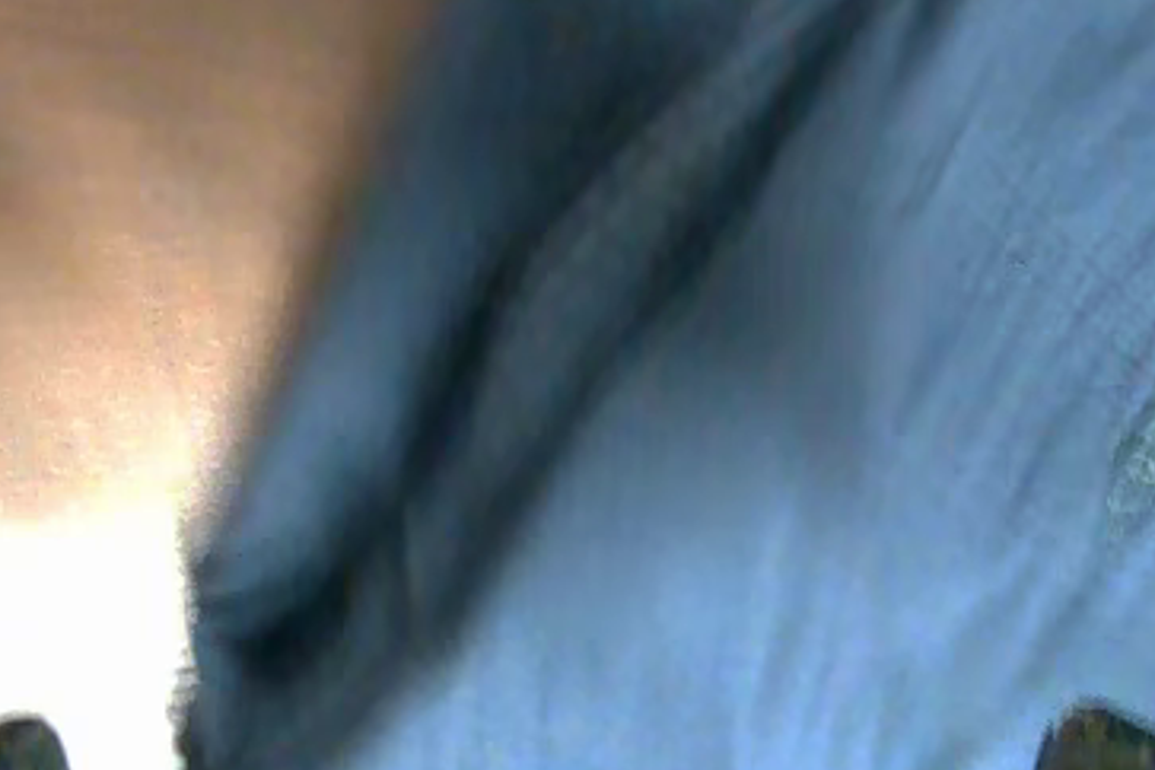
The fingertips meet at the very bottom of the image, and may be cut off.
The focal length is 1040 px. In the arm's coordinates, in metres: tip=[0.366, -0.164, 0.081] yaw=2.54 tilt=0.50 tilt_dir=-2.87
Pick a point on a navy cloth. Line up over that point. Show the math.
Navy cloth: pixel (924, 367)
Where the gripper would land: (377, 555)
Offset right in the image ≈ 0.110 m
Offset up in the image ≈ 0.033 m
Image right, in the arm's axes = (cos(yaw), sin(yaw)) = (cos(2.54), sin(2.54)) = (-0.824, 0.566)
Image up, in the arm's axes = (-sin(yaw), cos(yaw)) = (-0.566, -0.824)
Move = offset right × image right + offset up × image up = 0.110 × (-0.824, 0.566) + 0.033 × (-0.566, -0.824) = (-0.109, 0.035) m
Target = tip + move = (0.366, -0.164) + (-0.109, 0.035) = (0.257, -0.129) m
Length of the move = √((-0.109)² + 0.035²) = 0.114 m
Already lined up (within 0.02 m)? 0.114 ≥ 0.02, so no
